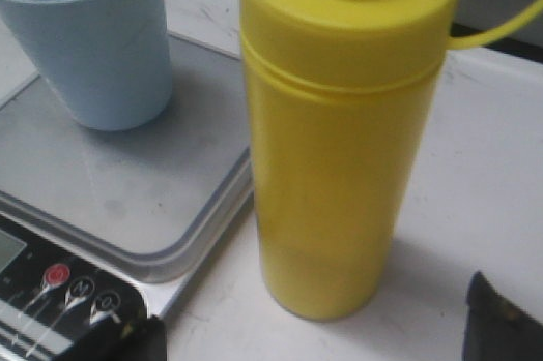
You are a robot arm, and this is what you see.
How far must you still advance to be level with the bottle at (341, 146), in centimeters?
5.1
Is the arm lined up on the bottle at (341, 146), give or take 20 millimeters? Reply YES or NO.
NO.
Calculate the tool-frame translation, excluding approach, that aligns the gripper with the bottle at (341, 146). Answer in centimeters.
right: 0.9 / up: 3.1
